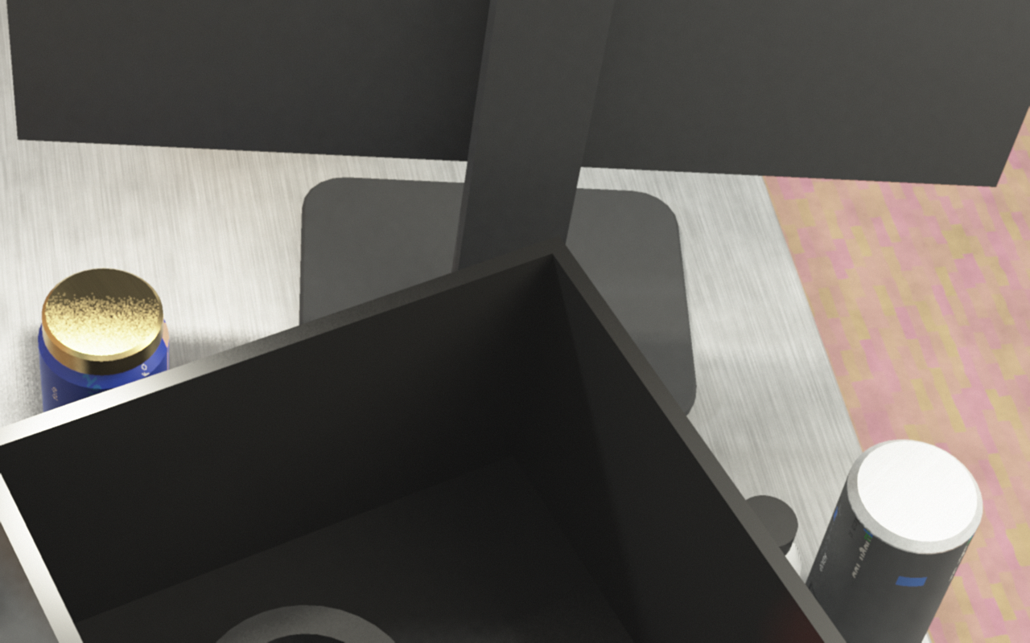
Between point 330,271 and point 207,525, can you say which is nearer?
point 207,525

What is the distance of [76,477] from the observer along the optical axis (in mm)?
1035

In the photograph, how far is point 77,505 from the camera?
1053 millimetres

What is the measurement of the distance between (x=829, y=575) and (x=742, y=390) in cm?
17.4

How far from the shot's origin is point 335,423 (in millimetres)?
1111

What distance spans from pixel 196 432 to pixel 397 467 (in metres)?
0.15

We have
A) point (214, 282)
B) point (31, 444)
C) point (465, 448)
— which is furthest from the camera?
point (214, 282)

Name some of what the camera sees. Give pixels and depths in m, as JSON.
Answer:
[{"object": "monitor", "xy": [533, 116], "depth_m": 1.131}]

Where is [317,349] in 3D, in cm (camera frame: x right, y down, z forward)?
(-9.1, 1.3, 105.5)

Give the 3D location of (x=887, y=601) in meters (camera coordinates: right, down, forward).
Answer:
(0.181, 0.136, 1.106)

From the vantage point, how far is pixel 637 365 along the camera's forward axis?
105.7 cm

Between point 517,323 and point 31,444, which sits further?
point 517,323

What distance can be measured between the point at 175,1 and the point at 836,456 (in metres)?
0.44

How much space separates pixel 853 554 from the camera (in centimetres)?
109.7

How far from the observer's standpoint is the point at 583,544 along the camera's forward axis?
1.18 m

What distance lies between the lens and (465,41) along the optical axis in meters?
1.12

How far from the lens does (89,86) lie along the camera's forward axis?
1.14 m

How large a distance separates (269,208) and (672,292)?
0.24 m
